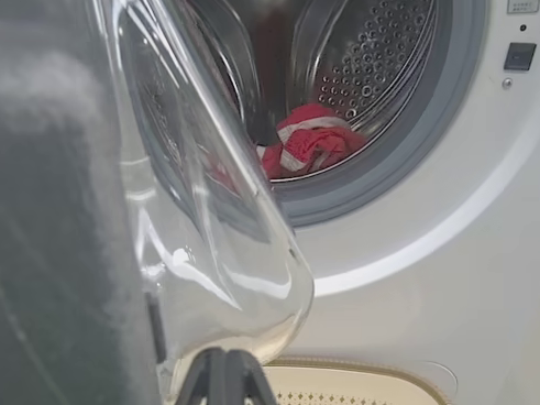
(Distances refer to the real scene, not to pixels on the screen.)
Distance, pixel column 312, row 401 to pixel column 423, row 345? Roughly is fine.
Estimated: 0.15 m.
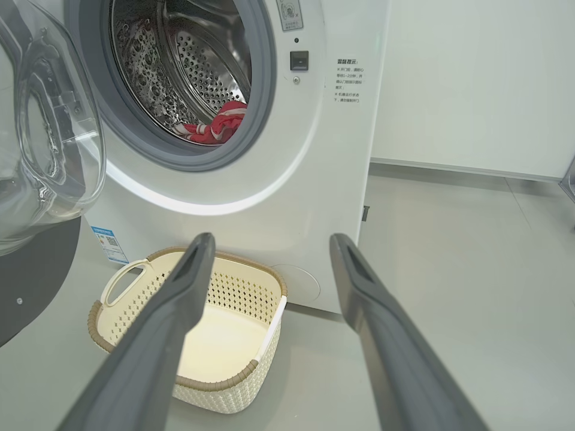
Distance, pixel column 245, row 275 to pixel column 548, row 218? Roughly is fine.
Estimated: 0.93 m.
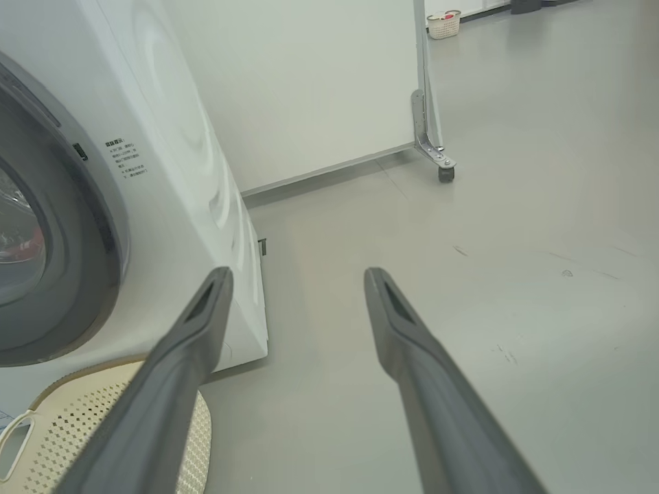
Distance, pixel column 507, row 209 to pixel column 390, row 188? Roughly is fine.
Estimated: 0.35 m.
